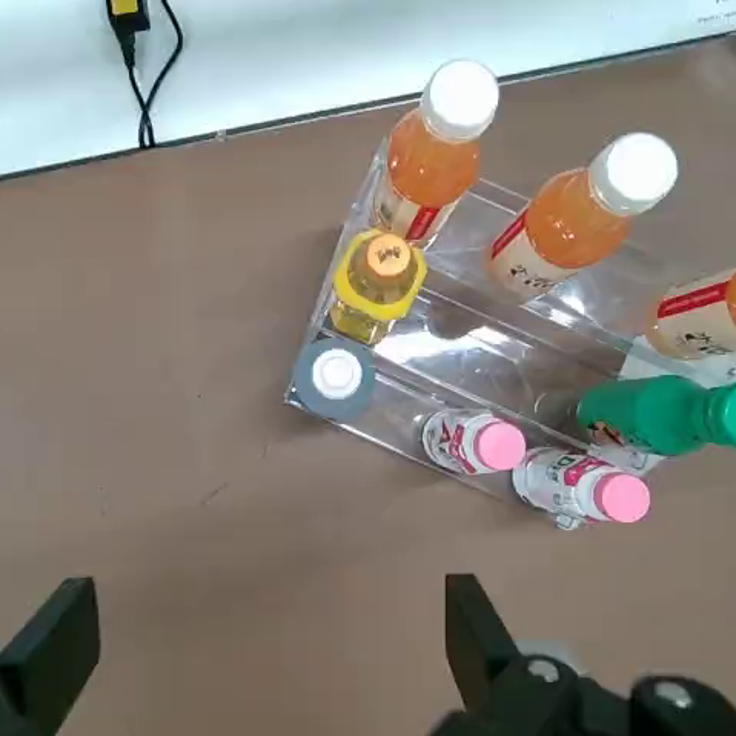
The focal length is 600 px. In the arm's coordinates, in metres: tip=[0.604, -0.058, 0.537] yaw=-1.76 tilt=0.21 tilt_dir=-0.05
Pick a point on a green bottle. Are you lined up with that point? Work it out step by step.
Green bottle: pixel (684, 415)
Going straight down, the gripper lands at: (318, 461)
Gap right in the picture ~ 0.277 m
Gap up in the picture ~ 0.044 m
Picture right, in the arm's axes = (cos(yaw), sin(yaw)) = (cos(-1.76), sin(-1.76)) = (-0.188, -0.982)
Picture up, in the arm's axes = (-sin(yaw), cos(yaw)) = (0.982, -0.188)
Move = gap right * picture right + gap up * picture up = 0.277 * (-0.188, -0.982) + 0.044 * (0.982, -0.188) = (-0.009, -0.280) m
Target = tip + move = (0.604, -0.058) + (-0.009, -0.280) = (0.595, -0.338) m
Length of the move = sqrt((-0.009)**2 + (-0.280)**2) = 0.280 m
Lined up (within 0.02 m)? 0.280 >= 0.02, so no
